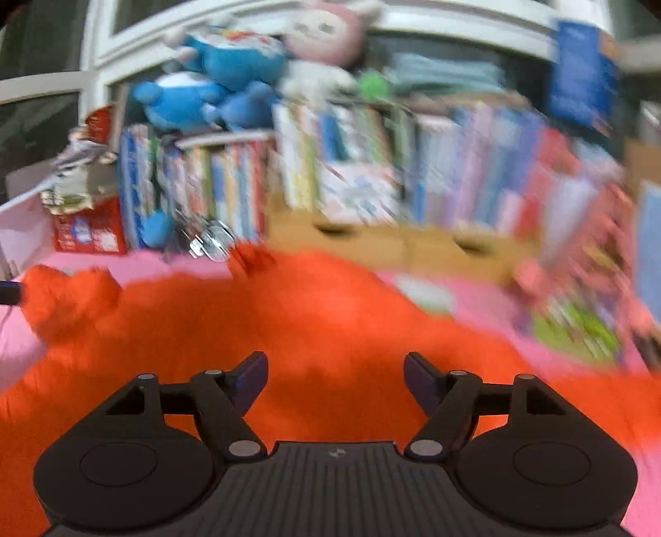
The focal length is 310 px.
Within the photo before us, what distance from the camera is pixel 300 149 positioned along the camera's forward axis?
45.4 cm

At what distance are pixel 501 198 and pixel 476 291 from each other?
0.476ft

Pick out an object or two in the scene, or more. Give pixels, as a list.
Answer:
- jacket (288, 314)

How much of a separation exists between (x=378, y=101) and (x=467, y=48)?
0.670ft

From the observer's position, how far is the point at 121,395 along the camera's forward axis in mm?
70

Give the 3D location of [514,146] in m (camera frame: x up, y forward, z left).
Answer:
(0.199, 0.359, -0.253)

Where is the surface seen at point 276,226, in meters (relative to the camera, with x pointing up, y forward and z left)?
(0.099, 0.509, 0.103)

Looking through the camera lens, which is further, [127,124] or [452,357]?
[127,124]

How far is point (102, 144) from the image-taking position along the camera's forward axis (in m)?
0.450

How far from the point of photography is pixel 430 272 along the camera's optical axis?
1.485 ft

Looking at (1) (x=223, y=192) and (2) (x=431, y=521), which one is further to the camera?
(1) (x=223, y=192)

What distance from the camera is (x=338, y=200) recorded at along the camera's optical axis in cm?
46.4

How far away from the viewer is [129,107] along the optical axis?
0.423 m

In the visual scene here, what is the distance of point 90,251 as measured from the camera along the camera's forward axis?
1.957 feet

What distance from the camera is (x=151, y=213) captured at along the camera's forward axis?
1.728 feet

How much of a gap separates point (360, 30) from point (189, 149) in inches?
14.56

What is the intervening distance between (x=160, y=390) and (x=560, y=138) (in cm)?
52.8
